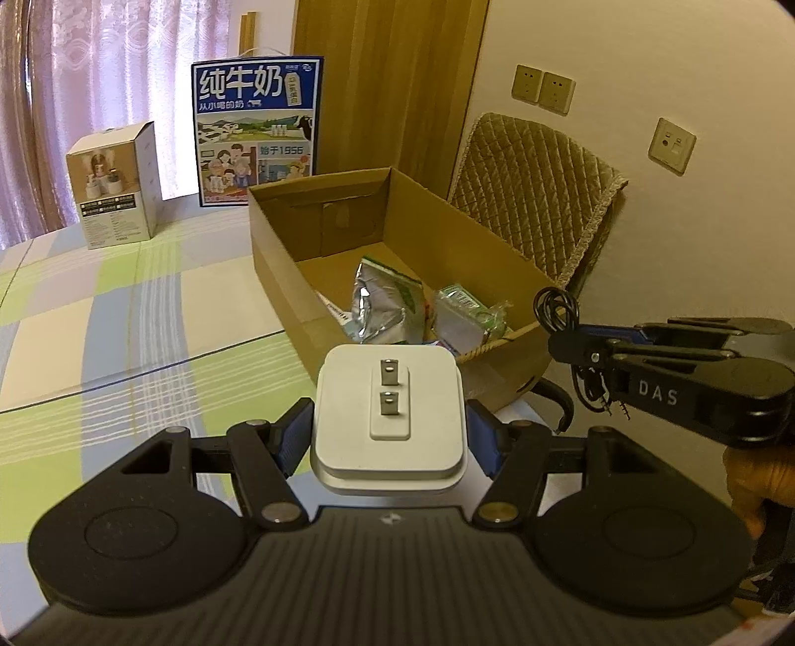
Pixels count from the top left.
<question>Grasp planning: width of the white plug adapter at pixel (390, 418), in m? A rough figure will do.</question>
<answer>0.06 m.</answer>
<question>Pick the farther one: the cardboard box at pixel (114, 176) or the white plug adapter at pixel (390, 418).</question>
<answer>The cardboard box.</answer>
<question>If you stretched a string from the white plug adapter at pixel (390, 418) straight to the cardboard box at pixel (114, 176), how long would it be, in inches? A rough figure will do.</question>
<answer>23 in.</answer>
